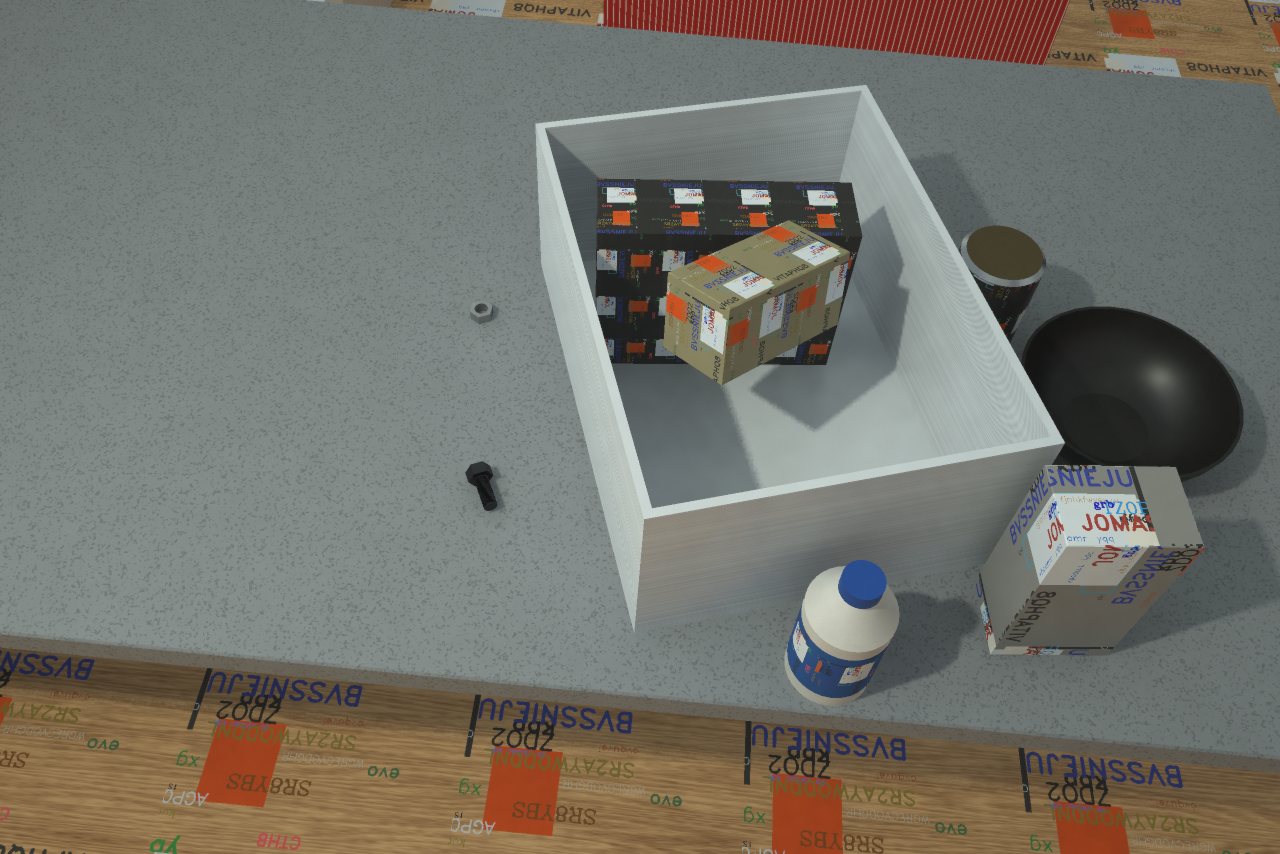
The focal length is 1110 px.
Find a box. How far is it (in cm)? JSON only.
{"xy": [754, 300], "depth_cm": 79.8}
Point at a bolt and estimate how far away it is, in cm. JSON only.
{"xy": [482, 483], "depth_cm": 91.3}
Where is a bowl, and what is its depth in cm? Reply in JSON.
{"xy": [1133, 391], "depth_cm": 100.9}
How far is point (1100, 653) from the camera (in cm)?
85.7
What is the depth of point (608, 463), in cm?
84.1
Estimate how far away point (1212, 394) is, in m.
0.97
